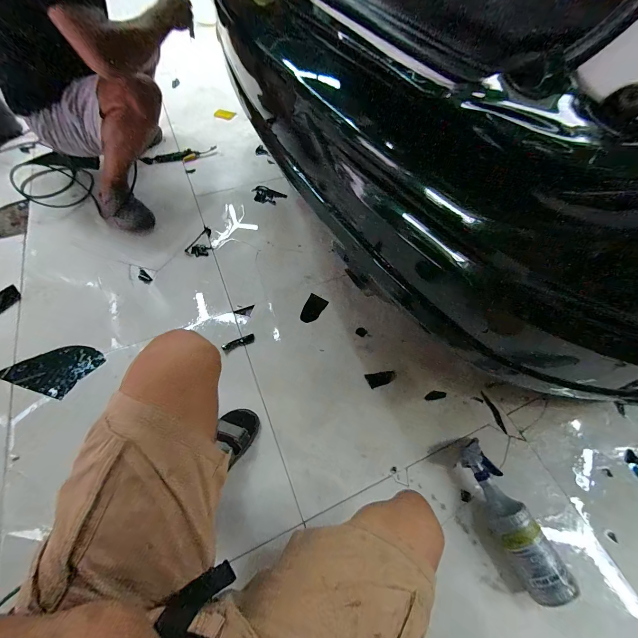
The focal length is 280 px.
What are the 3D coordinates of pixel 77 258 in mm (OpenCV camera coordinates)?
(-824, -208, 970)

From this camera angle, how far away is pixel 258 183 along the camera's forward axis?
124.9 centimetres

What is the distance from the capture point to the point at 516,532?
0.582m

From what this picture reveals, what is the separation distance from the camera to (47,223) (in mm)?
1030

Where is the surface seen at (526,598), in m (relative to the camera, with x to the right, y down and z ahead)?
(0.429, 0.578, 0.588)

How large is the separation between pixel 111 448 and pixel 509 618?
82.5 centimetres

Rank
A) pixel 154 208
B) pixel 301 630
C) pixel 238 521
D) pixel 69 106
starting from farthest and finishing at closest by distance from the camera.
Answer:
pixel 154 208, pixel 69 106, pixel 238 521, pixel 301 630

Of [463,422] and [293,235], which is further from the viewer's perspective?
[293,235]

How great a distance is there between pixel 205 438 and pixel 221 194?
1.117 metres

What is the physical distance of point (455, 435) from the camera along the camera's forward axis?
2.429ft

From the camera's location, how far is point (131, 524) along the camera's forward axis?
0.288m

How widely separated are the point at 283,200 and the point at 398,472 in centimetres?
104.7

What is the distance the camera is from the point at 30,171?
1.184m

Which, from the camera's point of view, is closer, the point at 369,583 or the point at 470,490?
the point at 369,583

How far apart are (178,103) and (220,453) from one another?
206.3cm

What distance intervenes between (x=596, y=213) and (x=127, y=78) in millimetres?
1130

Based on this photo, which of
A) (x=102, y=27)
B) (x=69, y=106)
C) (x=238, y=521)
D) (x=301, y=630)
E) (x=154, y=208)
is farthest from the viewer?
(x=154, y=208)

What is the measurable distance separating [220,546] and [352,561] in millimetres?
345

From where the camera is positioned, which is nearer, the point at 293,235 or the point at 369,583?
the point at 369,583

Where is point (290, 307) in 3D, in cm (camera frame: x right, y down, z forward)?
(-9.3, -3.6, 92.1)

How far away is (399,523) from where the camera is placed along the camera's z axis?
17.90 inches

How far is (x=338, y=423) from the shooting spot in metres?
0.731

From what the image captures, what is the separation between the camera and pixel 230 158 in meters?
1.302
